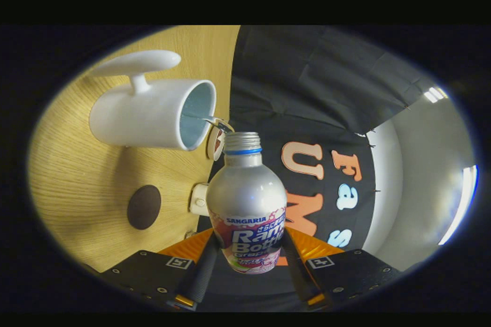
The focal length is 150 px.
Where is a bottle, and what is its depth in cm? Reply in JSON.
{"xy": [245, 189], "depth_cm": 9.7}
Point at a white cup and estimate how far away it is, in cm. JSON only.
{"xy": [143, 111], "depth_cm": 7.5}
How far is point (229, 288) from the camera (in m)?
0.728
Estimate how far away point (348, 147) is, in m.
0.960
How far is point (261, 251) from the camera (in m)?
0.112
